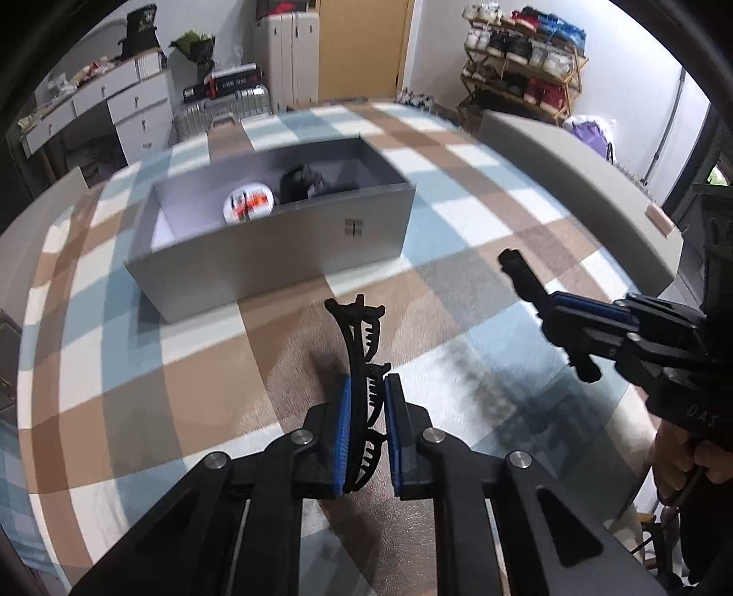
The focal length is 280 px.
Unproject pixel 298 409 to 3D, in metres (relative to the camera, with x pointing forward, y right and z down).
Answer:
(0.146, -0.037, 0.052)

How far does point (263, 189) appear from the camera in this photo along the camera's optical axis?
202mm

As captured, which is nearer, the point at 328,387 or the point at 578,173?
the point at 328,387

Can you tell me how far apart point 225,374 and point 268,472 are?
0.107 metres

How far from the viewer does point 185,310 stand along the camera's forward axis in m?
0.159

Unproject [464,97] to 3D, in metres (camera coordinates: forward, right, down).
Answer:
(1.461, 0.682, -1.513)

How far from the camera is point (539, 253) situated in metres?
0.238

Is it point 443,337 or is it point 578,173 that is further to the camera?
point 578,173

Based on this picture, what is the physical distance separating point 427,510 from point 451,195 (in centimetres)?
28.1

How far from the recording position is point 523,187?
31.4 centimetres

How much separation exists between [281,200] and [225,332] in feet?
0.357

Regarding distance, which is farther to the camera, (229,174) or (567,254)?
(567,254)

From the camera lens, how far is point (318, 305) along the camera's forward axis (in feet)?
0.603

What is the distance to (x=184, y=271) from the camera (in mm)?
137

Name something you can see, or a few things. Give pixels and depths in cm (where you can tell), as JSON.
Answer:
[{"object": "open grey box", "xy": [293, 257], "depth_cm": 17.1}, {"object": "black toothed hair clip", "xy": [362, 349]}, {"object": "shoe rack", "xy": [527, 69]}, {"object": "bed stand white drawers", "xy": [138, 110]}, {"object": "white round tin", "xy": [248, 203], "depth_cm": 19.7}]

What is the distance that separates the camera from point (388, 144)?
33.7 cm

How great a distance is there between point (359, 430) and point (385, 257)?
0.136 m

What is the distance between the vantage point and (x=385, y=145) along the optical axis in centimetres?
33.3
